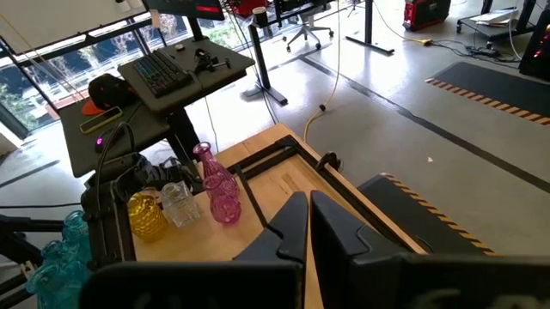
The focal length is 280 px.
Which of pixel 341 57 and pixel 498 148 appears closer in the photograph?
pixel 498 148

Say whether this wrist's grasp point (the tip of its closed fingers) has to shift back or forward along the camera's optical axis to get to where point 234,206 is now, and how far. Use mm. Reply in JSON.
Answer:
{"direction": "forward", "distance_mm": 430}

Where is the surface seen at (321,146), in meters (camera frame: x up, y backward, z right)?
(0.066, -2.199, 0.328)

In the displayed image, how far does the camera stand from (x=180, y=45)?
1.371 m

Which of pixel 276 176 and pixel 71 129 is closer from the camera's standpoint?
pixel 276 176

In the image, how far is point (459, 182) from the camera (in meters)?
1.718

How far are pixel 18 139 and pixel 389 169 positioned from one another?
11.866 ft

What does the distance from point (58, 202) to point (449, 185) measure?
9.164 ft

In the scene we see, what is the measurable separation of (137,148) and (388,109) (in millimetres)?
2030

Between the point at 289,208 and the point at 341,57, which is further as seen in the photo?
the point at 341,57

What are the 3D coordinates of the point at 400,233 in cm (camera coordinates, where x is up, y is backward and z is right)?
(-17.8, -62.8, 27.3)

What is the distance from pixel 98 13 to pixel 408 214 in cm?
297.6

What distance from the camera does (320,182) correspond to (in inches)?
31.37

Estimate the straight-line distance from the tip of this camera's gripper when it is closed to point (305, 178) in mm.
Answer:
712

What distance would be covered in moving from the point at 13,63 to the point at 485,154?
3.990 m

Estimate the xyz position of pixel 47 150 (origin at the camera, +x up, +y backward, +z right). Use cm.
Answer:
(4.0, -272.3, -230.5)

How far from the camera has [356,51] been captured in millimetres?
3326

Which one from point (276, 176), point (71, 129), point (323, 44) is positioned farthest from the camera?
point (323, 44)

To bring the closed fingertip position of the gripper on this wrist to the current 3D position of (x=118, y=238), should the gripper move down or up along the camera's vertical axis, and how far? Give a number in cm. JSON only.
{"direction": "down", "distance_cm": 9.0}

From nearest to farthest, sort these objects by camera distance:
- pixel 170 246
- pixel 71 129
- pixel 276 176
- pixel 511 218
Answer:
pixel 170 246 < pixel 276 176 < pixel 71 129 < pixel 511 218

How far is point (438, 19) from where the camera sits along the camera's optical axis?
11.313ft

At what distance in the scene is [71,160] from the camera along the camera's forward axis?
0.986 metres

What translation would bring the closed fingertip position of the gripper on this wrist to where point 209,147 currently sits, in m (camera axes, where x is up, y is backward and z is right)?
(0.033, -0.426, -0.147)

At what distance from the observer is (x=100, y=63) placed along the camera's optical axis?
114.95 inches

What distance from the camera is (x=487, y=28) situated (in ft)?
9.304

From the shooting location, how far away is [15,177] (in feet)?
8.132

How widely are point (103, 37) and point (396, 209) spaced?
2.956m
